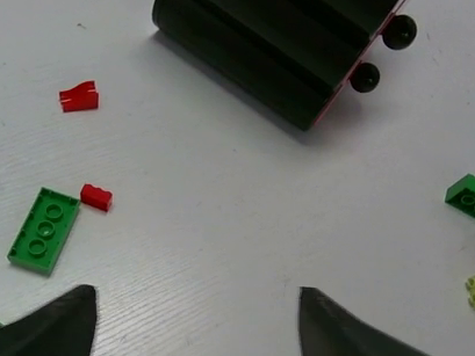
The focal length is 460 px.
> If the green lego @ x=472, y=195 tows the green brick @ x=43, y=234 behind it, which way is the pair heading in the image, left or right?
right
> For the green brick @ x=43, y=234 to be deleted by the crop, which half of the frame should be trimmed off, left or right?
left
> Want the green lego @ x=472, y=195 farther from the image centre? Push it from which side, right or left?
left
